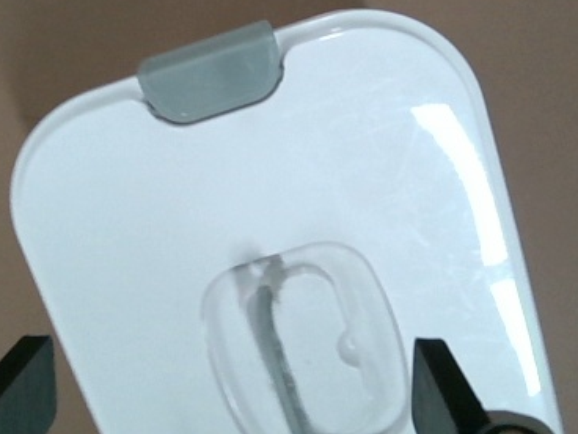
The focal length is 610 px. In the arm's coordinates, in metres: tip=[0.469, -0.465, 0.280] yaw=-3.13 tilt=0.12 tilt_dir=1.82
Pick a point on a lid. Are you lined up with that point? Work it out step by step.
Lid: pixel (258, 213)
Where the gripper would land: (242, 213)
Error right in the picture ≈ 0.007 m
Error up in the picture ≈ 0.000 m
Picture right, in the arm's axes = (cos(yaw), sin(yaw)) = (cos(-3.13), sin(-3.13)) = (-1.000, -0.012)
Picture up, in the arm's axes = (-sin(yaw), cos(yaw)) = (0.012, -1.000)
Move = error right × picture right + error up × picture up = 0.007 × (-1.000, -0.012) + 0.000 × (0.012, -1.000) = (-0.007, 0.000) m
Goal = tip + move = (0.469, -0.465) + (-0.007, 0.000) = (0.462, -0.465) m
Distance to move = √((-0.007)² + 0.000²) = 0.007 m
Lined up (within 0.02 m)? 0.007 < 0.02, so yes
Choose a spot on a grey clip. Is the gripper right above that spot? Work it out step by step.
Grey clip: pixel (220, 74)
Where the gripper would land: (242, 213)
Error right in the picture ≈ -0.007 m
Error up in the picture ≈ 0.068 m
Picture right, in the arm's axes = (cos(yaw), sin(yaw)) = (cos(-3.13), sin(-3.13)) = (-1.000, -0.012)
Picture up, in the arm's axes = (-sin(yaw), cos(yaw)) = (0.012, -1.000)
Move = error right × picture right + error up × picture up = -0.007 × (-1.000, -0.012) + 0.068 × (0.012, -1.000) = (0.008, -0.068) m
Goal = tip + move = (0.469, -0.465) + (0.008, -0.068) = (0.477, -0.533) m
Distance to move = √(0.008² + (-0.068)²) = 0.068 m
Lined up (within 0.02 m)? 0.068 ≥ 0.02, so no
